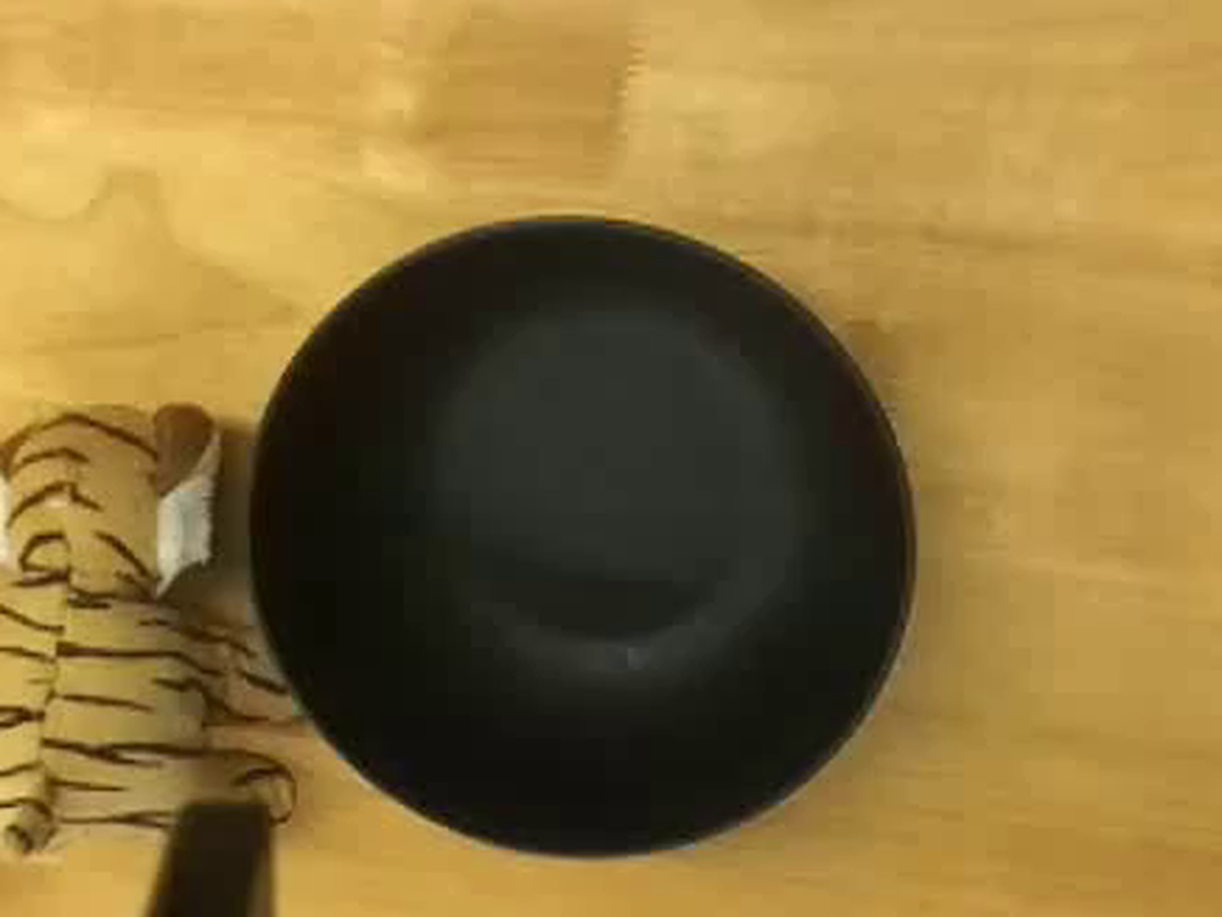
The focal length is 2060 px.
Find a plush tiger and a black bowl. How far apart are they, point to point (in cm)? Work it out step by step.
Plush tiger: pixel (121, 685), depth ≈ 55.3 cm
Black bowl: pixel (581, 489), depth ≈ 58.1 cm
Offset across the image ≈ 13.7 cm
Depth offset = 58.1 - 55.3 = 2.8 cm
Straight-line distance = √(offset across the image² + depth offset²) = √(13.7² + 2.8²) = 14.0 cm
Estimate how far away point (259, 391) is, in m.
0.595
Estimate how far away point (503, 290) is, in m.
0.547
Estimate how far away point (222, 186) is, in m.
0.577
